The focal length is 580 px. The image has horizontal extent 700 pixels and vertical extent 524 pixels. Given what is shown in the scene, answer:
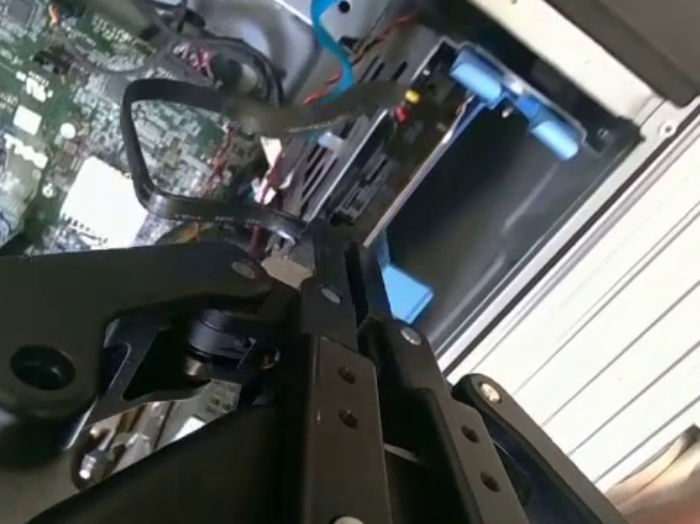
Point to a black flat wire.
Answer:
(208, 95)

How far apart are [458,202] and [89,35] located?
212 millimetres

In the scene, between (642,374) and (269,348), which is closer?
(269,348)

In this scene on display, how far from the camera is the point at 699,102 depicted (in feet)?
0.576

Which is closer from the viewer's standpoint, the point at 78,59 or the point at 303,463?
the point at 303,463

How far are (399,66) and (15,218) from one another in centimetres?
27.1

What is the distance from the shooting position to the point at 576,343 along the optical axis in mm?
417

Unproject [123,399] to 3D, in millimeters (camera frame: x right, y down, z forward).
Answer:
(-39, 24, 96)

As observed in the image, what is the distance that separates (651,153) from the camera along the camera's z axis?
183 mm

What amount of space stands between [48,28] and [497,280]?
0.869 feet

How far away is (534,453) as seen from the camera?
0.107 metres

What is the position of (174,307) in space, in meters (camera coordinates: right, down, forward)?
(-0.030, 0.008, 0.096)

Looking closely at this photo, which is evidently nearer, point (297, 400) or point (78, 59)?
point (297, 400)

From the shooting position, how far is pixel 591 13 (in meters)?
0.163

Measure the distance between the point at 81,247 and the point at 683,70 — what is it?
12.74 inches

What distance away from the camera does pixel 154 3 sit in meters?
0.298

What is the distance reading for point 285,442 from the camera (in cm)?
8.2

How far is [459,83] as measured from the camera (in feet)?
0.616
